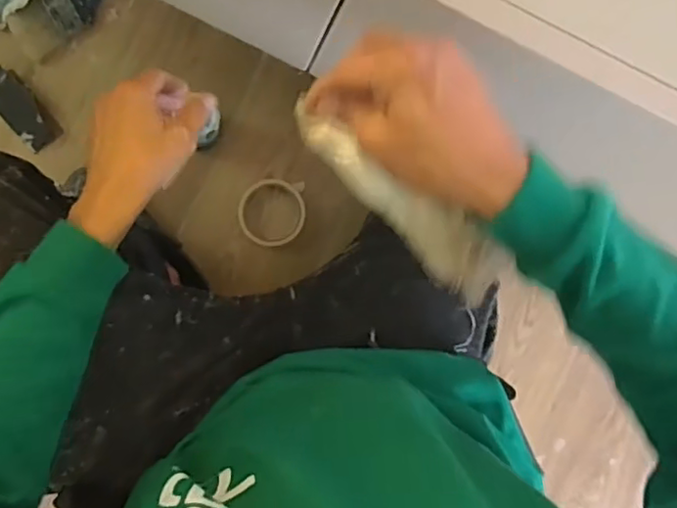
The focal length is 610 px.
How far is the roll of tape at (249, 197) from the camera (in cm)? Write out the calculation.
Endpoints: (271, 177), (271, 248)
True span ≈ 10.0 cm
Span in pixels = 248 − 177 = 71 px
Depth = focal length × true span ÷ span in pixels = 610 × 10.0 ÷ 71 = 85.9 cm
